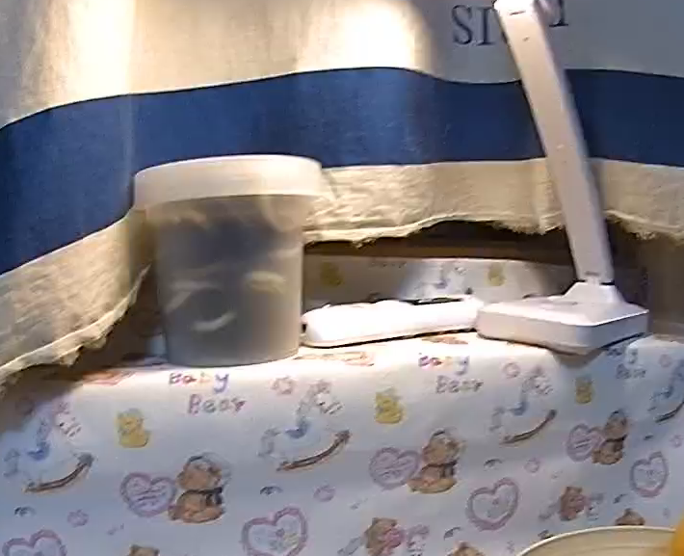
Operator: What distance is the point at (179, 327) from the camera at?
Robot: 306 millimeters
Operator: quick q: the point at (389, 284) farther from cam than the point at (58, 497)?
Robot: Yep
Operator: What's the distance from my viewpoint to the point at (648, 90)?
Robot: 348 millimeters
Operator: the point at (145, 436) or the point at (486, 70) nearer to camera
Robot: The point at (145, 436)
